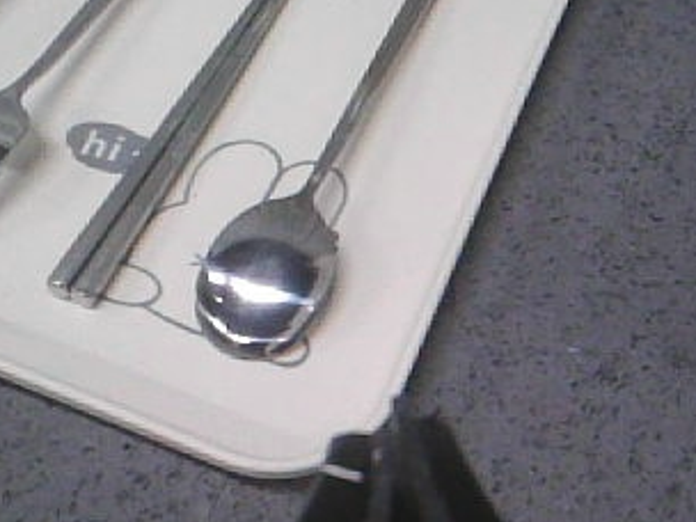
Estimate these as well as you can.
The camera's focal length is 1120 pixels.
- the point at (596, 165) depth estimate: 14.3 in
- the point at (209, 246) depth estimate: 13.3 in
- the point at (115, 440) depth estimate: 11.9 in
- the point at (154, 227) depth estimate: 13.4 in
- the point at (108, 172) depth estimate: 13.8 in
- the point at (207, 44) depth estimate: 15.0 in
